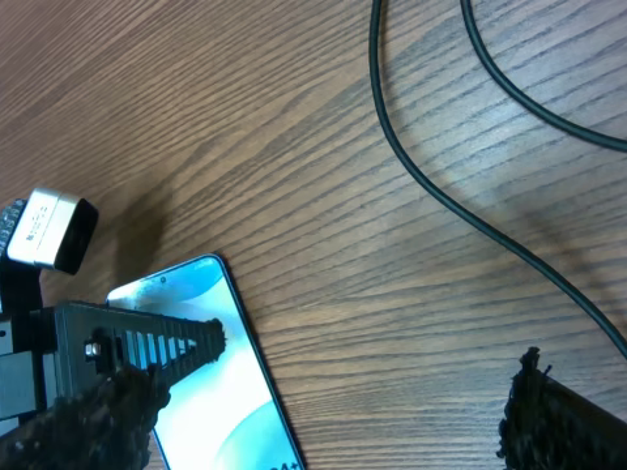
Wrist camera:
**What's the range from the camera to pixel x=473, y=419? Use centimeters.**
22.2 centimeters from the camera.

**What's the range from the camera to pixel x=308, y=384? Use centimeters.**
26.5 centimeters from the camera.

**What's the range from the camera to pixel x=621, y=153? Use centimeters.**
17.9 centimeters from the camera.

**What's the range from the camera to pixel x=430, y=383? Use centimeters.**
23.0 centimeters from the camera.

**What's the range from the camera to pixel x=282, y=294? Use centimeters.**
26.5 centimeters from the camera.

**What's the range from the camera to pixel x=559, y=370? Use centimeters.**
20.0 centimeters from the camera.

